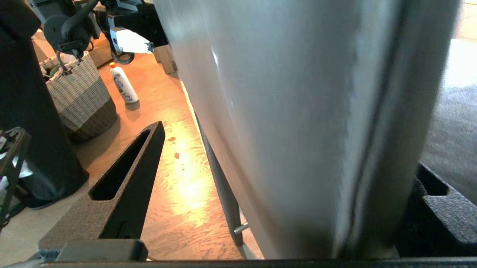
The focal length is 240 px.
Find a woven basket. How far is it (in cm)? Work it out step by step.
Pixel: (85, 106)
Edges: (67, 71), (98, 135)
Apparent size = √((98 - 67)² + (135 - 71)²) = 71 px
True size ≈ 36.0 cm
Distance = focal length · true size / apparent size = 240 · 36.0 / 71 = 121.7 cm
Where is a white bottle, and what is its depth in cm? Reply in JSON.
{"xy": [121, 81], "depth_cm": 144.9}
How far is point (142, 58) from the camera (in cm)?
207.8
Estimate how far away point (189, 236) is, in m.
0.780
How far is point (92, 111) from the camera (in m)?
1.306
